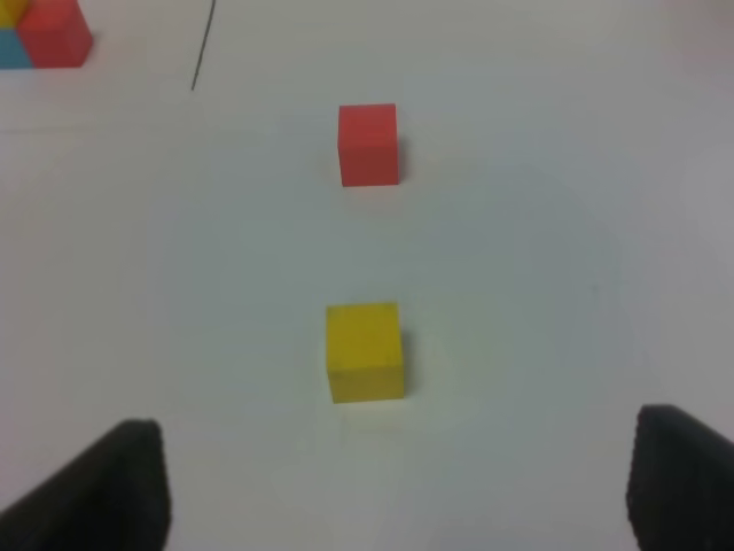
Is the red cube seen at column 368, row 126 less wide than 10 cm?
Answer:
yes
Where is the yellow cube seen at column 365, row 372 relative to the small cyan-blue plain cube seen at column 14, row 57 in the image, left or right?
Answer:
right
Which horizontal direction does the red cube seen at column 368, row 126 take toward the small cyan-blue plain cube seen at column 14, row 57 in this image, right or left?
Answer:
left
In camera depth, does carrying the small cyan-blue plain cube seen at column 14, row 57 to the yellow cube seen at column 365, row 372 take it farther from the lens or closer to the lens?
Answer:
closer
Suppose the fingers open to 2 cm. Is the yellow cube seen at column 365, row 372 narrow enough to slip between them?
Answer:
no
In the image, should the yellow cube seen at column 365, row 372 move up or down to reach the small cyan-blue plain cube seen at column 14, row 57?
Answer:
up
